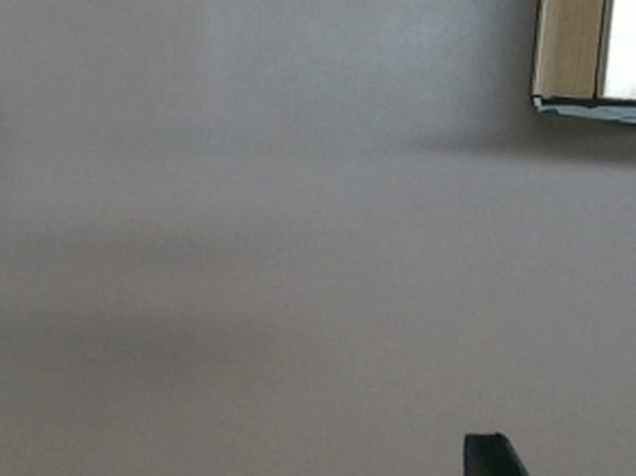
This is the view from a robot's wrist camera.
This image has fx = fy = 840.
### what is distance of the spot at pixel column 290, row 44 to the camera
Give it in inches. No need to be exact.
About 25 inches

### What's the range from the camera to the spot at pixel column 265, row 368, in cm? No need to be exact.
About 68 centimetres

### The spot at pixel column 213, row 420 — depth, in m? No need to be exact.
About 0.68 metres

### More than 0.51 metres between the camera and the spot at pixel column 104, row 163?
Yes

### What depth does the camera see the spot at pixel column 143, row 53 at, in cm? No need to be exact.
About 63 centimetres

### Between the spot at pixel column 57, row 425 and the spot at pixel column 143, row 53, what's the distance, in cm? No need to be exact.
About 31 centimetres

